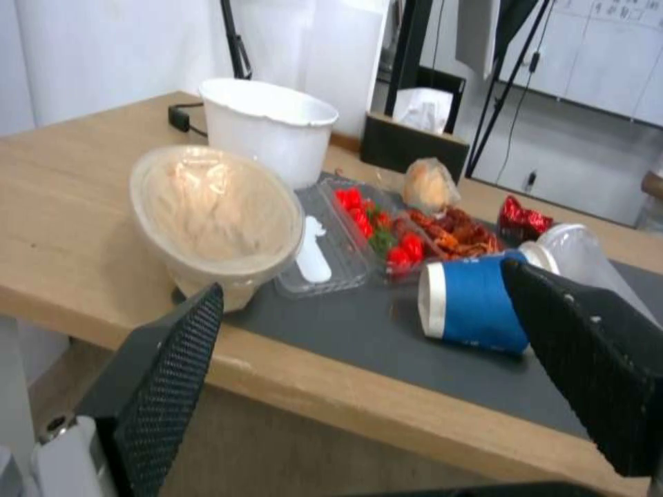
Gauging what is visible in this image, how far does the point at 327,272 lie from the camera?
36.3 centimetres

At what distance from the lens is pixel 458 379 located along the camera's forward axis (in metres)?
0.290

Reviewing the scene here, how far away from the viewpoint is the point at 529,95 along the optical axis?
8.591ft

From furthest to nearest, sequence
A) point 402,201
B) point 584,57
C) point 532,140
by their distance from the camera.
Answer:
point 532,140 > point 584,57 > point 402,201

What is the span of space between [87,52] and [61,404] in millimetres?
754

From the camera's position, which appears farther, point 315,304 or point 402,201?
point 402,201

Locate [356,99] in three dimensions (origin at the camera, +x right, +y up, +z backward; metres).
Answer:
(0.053, 0.265, -0.759)

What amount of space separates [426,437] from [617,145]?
337.3cm

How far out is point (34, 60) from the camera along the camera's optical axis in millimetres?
858

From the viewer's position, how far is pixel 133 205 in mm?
242

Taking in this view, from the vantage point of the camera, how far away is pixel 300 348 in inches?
10.98

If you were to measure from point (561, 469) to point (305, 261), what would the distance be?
26.3 cm

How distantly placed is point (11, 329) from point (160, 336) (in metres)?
0.493

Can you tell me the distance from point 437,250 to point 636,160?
130.30 inches

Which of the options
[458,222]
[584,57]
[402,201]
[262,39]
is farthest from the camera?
[584,57]

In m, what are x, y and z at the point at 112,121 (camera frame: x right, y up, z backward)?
(-0.385, 0.174, -0.577)

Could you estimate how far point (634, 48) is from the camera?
2.159m

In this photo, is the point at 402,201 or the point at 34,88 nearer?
the point at 402,201

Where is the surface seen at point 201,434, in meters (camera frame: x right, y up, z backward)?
(-0.397, -0.410, -1.005)

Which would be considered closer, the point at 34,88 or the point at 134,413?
the point at 134,413

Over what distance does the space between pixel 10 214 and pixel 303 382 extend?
0.324 m

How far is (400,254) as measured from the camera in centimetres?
38.5

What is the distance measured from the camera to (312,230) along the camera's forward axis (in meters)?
0.425
